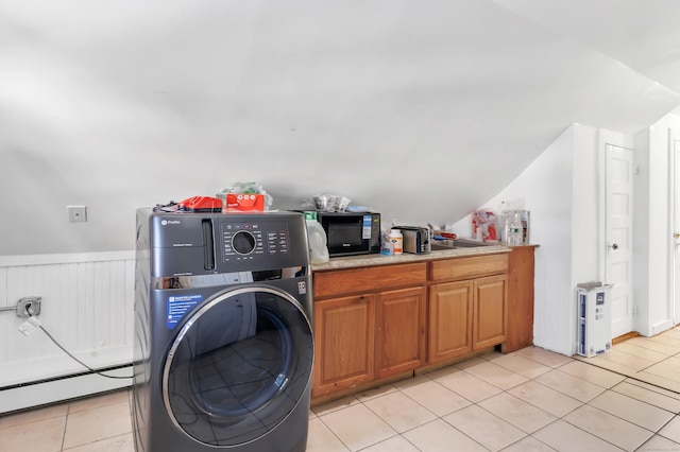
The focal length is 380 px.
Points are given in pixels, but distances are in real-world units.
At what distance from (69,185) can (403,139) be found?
1801 mm

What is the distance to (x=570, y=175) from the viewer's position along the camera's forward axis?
2828mm

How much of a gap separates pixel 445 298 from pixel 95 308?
7.02 feet

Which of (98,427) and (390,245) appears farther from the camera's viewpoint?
(390,245)

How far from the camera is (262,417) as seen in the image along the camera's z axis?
56.7 inches

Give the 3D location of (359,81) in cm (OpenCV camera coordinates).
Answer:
(10, -71, 187)

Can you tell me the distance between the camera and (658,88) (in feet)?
9.12

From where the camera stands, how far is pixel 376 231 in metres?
2.51

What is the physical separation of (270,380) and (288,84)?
129 cm

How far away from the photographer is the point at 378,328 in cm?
228

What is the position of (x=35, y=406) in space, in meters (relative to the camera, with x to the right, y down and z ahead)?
(-1.65, 0.98, 2.07)

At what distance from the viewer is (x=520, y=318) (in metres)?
2.98

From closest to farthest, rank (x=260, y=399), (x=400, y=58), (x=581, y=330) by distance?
(x=260, y=399) < (x=400, y=58) < (x=581, y=330)

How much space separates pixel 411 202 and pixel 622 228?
188 centimetres

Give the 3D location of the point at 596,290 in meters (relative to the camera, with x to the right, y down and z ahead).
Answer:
(1.92, 0.48, 2.86)

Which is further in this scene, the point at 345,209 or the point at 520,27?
the point at 345,209

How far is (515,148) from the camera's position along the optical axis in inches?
112

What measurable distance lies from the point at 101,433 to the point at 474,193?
2.90 m

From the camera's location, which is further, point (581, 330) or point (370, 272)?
point (581, 330)

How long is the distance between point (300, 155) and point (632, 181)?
3.00m

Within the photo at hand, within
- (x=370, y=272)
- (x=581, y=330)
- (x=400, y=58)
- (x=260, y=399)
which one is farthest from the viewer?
(x=581, y=330)

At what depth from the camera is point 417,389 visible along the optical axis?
93.0 inches

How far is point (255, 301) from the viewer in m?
1.38
